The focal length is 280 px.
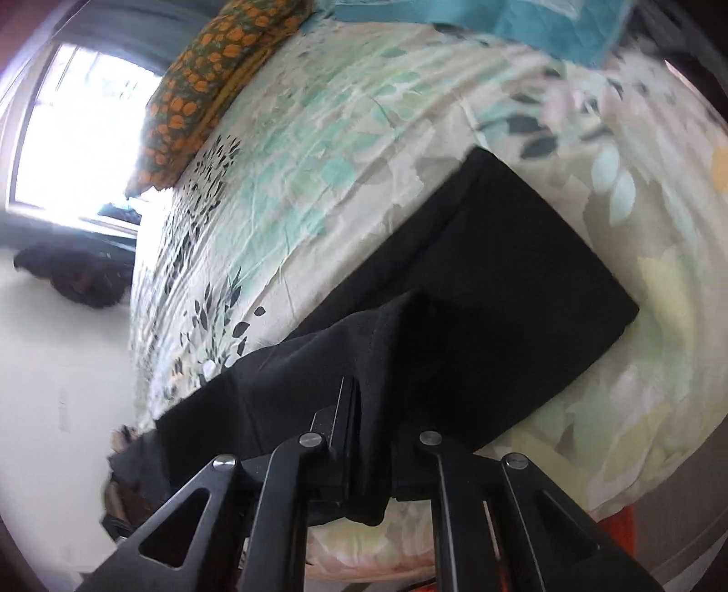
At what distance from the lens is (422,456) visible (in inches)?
2.90

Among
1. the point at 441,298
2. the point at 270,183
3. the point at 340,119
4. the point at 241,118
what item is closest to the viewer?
the point at 441,298

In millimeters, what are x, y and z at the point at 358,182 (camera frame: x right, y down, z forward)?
(-9, -112, 222)

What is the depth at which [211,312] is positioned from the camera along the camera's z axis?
0.36 metres

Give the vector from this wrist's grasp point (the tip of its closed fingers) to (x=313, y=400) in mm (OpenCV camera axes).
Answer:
(-39, 23, 54)

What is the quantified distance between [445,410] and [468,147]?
170 millimetres

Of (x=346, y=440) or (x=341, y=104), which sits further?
(x=341, y=104)

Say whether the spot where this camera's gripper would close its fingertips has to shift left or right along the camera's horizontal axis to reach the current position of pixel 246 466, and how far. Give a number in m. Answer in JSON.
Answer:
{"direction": "left", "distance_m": 0.038}

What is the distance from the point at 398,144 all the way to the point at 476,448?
0.23 meters

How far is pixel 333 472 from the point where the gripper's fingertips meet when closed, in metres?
0.06

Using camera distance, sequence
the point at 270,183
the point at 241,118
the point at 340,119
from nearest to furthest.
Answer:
the point at 340,119 → the point at 270,183 → the point at 241,118

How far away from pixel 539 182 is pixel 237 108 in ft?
2.79

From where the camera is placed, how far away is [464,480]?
0.06 m

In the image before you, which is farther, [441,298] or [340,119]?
[340,119]

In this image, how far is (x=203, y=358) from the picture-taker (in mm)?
360

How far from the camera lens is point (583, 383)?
10.2cm

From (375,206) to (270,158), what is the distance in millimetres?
263

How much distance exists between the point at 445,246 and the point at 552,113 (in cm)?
13.2

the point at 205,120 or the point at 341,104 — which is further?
the point at 205,120

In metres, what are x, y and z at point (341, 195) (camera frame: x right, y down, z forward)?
(-0.024, -0.104, 0.232)

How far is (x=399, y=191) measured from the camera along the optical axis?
7.50 inches

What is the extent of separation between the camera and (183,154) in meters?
0.73

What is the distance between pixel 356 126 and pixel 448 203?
0.535 ft

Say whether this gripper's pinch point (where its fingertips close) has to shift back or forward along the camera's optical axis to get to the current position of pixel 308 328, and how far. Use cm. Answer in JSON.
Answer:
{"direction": "forward", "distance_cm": 8.5}

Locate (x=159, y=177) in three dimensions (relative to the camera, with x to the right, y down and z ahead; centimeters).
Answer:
(-76.4, -49.8, 72.2)

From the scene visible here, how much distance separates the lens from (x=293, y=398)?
0.633 feet

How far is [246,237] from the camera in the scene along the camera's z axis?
13.45 inches
